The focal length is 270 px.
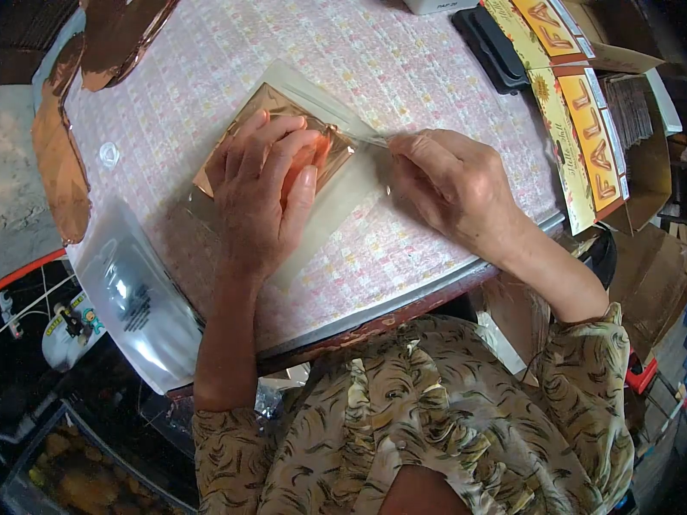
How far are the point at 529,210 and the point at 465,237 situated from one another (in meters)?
0.14

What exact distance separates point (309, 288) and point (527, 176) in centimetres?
28.0

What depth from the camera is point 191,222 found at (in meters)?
0.28

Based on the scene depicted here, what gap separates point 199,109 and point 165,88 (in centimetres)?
7.3

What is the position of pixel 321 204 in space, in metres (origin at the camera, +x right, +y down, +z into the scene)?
(-0.021, -0.052, 0.260)

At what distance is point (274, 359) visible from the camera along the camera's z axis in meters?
0.32

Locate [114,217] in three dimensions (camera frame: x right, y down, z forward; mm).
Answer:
(-322, -57, 268)

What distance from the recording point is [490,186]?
0.484 feet

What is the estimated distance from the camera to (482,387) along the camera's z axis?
0.21 metres

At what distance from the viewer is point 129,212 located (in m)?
0.27

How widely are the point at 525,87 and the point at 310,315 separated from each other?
1.192 ft

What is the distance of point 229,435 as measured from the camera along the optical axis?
225 mm

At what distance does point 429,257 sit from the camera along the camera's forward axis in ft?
0.89

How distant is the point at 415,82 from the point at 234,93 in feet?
0.62

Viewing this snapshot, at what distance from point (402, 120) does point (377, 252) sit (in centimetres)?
13.8

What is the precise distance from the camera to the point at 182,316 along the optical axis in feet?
1.02

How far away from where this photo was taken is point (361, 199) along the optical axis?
25.8 cm

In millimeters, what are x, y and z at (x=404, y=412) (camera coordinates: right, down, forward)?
(59, 144, 213)
